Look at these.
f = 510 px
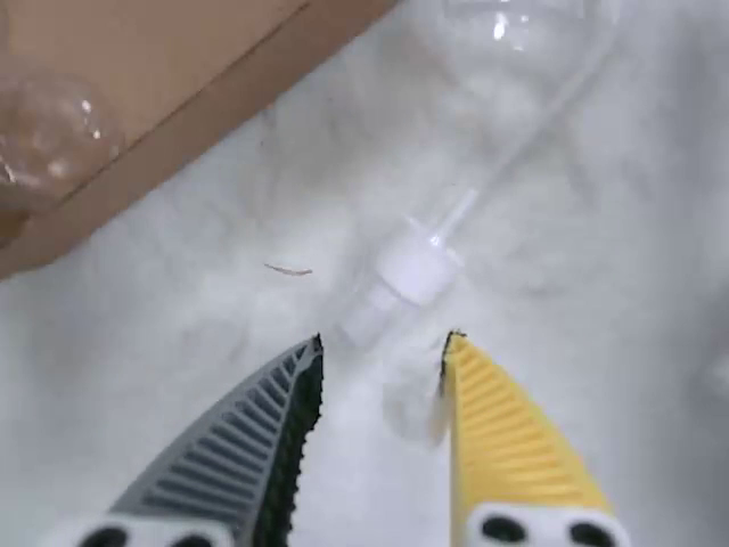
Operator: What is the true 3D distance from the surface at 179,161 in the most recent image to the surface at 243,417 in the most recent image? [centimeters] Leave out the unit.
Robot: 9.8
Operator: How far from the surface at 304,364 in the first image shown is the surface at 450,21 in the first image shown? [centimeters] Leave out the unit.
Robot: 10.4
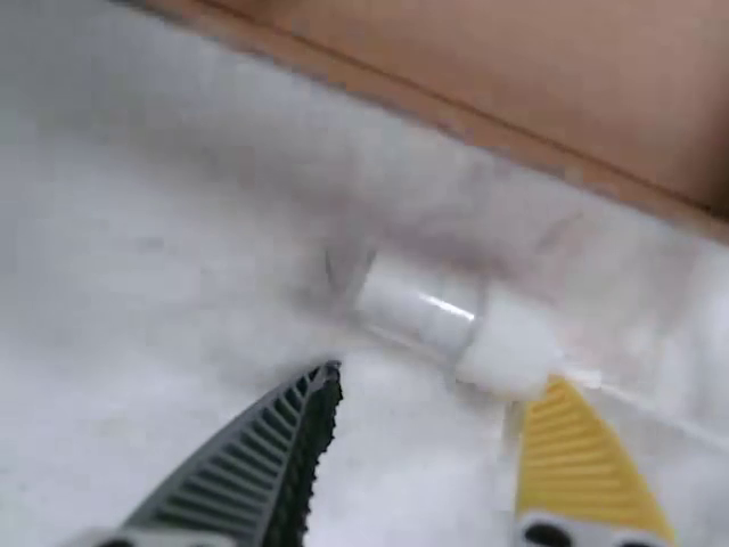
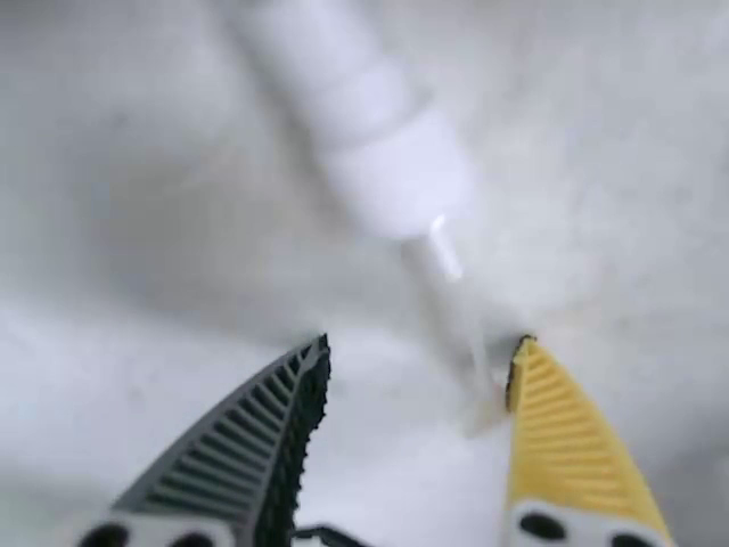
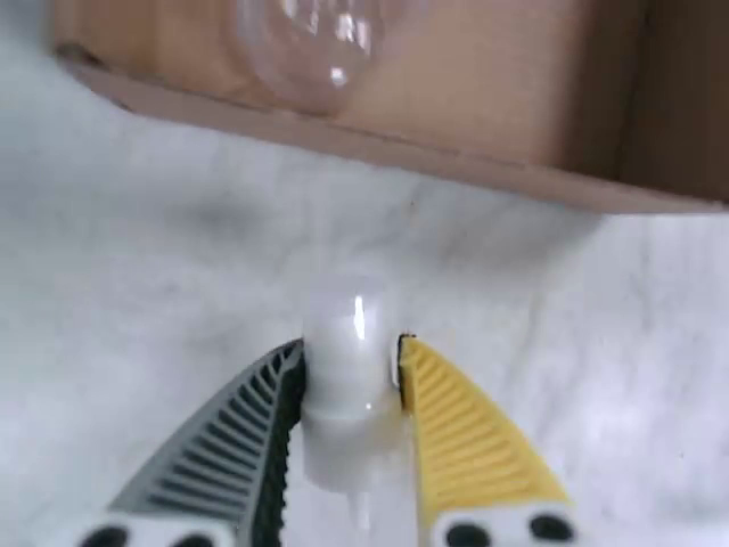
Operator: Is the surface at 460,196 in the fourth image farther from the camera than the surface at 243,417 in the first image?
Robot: Yes
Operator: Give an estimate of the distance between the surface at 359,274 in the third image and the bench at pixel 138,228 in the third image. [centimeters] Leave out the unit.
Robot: 5.6
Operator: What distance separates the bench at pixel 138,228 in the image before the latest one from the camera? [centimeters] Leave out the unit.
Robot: 12.9
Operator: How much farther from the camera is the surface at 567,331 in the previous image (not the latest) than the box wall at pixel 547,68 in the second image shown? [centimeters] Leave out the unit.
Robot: 2.9
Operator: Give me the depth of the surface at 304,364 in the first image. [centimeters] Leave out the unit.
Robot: 12.0
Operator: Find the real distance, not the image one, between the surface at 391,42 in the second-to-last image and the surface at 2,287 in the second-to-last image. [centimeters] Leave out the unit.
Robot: 12.1
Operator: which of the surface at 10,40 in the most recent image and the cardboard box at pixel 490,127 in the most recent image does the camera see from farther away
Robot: cardboard box at pixel 490,127 in the most recent image
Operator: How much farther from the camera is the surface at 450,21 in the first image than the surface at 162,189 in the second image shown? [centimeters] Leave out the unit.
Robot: 2.6
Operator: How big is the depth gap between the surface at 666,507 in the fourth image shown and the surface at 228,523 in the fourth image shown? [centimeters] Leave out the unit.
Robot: 10.6
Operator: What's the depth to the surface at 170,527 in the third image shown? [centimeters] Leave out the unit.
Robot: 7.3
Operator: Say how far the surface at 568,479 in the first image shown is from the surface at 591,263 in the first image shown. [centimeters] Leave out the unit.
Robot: 8.8
